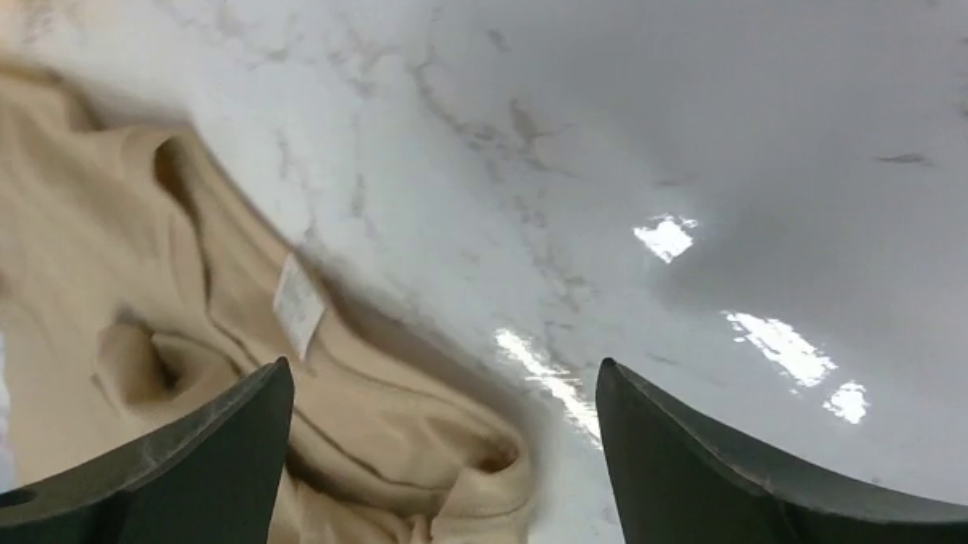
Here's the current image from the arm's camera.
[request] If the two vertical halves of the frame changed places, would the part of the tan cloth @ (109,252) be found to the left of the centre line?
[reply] No.
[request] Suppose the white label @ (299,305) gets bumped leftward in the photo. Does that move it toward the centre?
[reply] No.
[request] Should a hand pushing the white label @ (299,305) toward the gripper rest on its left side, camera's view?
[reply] Yes.
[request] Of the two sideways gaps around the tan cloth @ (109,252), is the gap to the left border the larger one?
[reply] No.
